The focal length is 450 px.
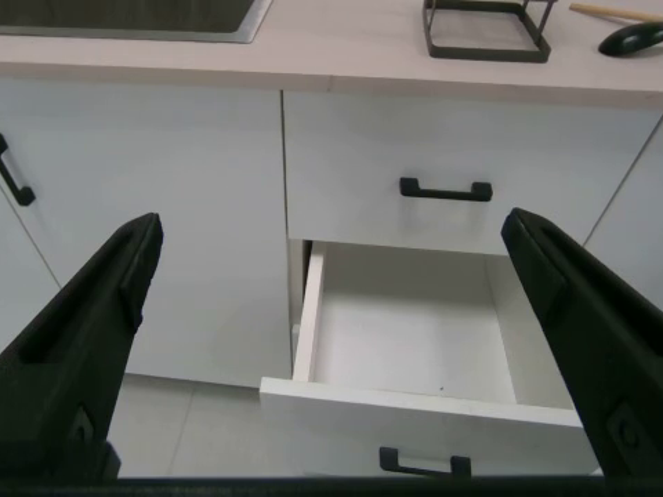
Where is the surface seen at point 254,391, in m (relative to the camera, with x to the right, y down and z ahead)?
(-0.173, 0.323, 1.002)

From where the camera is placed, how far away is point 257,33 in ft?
1.683

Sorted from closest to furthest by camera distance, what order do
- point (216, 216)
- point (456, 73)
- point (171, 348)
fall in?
point (456, 73) → point (216, 216) → point (171, 348)

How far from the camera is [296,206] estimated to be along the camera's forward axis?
1.885ft

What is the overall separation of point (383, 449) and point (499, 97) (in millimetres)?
398

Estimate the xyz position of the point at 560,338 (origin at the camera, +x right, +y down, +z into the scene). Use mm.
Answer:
(53, 21, 107)

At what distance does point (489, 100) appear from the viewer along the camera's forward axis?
44.6cm

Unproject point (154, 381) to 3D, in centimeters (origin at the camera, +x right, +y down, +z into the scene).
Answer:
(-40.7, 30.6, 100.3)

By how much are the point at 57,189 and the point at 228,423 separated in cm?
60.5

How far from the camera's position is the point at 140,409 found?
3.155 feet

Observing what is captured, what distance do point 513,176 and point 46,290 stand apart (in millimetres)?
743

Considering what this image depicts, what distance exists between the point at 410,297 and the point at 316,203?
0.295 m

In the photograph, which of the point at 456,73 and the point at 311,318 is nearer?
the point at 456,73

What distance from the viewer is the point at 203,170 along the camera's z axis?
0.543 meters

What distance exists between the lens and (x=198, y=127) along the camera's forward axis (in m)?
0.501

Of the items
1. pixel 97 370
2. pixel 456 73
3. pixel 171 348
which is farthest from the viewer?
pixel 171 348

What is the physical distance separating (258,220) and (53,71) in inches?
11.06

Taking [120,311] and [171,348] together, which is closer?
[120,311]

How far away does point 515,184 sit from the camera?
0.534 metres

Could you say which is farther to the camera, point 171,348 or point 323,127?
point 171,348

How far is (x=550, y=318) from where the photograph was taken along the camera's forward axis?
11.1 cm

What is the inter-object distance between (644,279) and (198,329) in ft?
2.236

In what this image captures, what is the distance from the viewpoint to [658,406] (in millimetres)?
76
